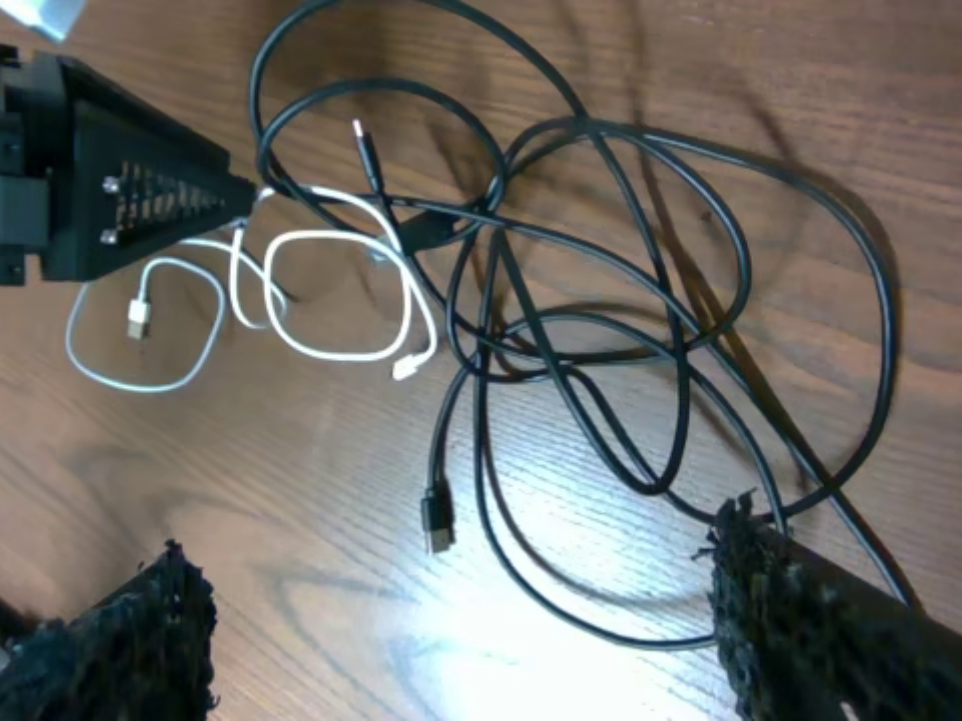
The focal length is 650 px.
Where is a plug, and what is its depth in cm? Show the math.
Pixel: (437, 503)
Opposite edges: (436, 481), (436, 551)
Size in the image = 551 − 481 = 70 px
Physical size ≈ 3.7 cm
Depth = focal length × physical size ÷ size in the image = 650 × 3.7 ÷ 70 = 34.4 cm
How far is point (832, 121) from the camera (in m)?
0.263
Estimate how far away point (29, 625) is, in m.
0.556
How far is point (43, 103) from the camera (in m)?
0.229
